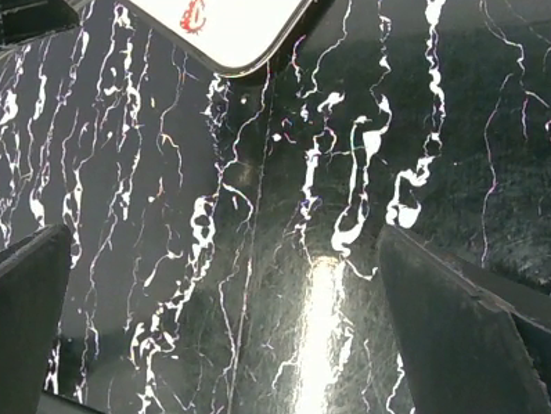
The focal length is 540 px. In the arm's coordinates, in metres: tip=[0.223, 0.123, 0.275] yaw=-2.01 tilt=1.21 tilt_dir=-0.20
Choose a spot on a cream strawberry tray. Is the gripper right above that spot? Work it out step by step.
Cream strawberry tray: at (230, 9)
Going straight down, the gripper lands at: (431, 283)
Offset right in the image ≈ -0.147 m
Offset up in the image ≈ 0.250 m
Image right, in the arm's axes = (cos(yaw), sin(yaw)) = (cos(-2.01), sin(-2.01)) = (-0.425, -0.905)
Image up, in the arm's axes = (-sin(yaw), cos(yaw)) = (0.905, -0.425)
Move = offset right × image right + offset up × image up = -0.147 × (-0.425, -0.905) + 0.250 × (0.905, -0.425) = (0.289, 0.027) m
New position = tip + move = (0.223, 0.123) + (0.289, 0.027) = (0.512, 0.150) m
Distance to move = √(0.289² + 0.027²) = 0.290 m
Lined up (within 0.02 m)? 0.290 ≥ 0.02, so no
